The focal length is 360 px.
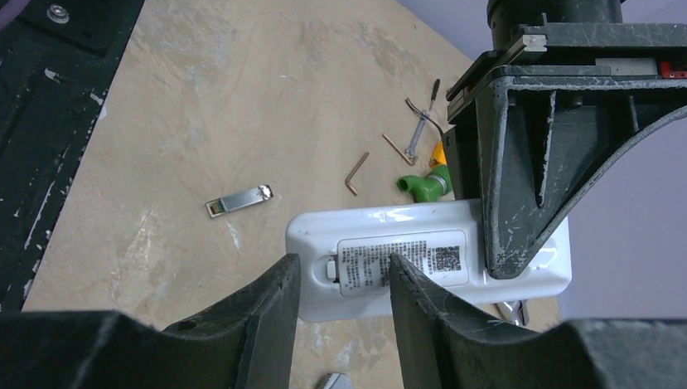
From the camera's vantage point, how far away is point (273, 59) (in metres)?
0.40

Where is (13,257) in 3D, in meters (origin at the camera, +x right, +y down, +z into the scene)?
(-0.201, 0.038, 0.221)

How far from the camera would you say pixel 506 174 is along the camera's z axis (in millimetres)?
150

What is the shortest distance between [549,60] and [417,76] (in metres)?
0.46

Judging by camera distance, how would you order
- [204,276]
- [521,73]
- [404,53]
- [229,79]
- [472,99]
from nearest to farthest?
1. [521,73]
2. [472,99]
3. [204,276]
4. [229,79]
5. [404,53]

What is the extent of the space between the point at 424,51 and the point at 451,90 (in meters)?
0.48

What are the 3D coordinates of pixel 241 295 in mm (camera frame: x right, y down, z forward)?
(-27, 27, 95)

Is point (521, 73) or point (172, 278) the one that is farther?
point (172, 278)

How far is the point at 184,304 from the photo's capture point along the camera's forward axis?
0.27 m

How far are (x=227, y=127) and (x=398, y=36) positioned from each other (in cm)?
36.9

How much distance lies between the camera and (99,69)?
0.29 metres

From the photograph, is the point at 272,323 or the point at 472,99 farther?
the point at 472,99

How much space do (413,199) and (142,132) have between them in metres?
0.31

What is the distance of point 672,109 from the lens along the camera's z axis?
0.15 meters

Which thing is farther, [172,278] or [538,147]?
[172,278]

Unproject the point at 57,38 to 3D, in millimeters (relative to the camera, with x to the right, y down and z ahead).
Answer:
(-217, -118, 276)

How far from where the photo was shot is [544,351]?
37mm

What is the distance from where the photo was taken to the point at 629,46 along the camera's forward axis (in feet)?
0.46

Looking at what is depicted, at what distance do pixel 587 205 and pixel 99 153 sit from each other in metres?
0.74

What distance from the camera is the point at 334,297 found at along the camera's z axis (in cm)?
15.0

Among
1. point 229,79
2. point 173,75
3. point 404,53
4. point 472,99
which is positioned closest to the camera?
point 472,99

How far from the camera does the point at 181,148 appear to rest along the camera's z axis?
305 mm

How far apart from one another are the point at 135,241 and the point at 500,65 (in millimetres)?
259
